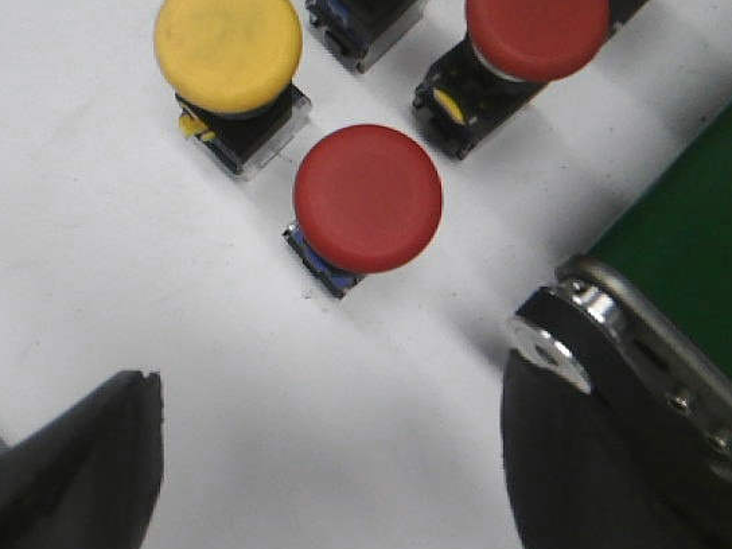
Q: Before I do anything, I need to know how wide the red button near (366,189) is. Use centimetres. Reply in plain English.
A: From the image, the width of the red button near (366,189) is estimated at 3.8 centimetres.
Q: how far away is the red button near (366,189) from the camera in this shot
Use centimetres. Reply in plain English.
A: The scene depth at the red button near (366,189) is 16.8 centimetres.
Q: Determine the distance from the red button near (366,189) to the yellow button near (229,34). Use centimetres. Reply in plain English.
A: The yellow button near (229,34) lies at a distance from the red button near (366,189) of about 5.3 centimetres.
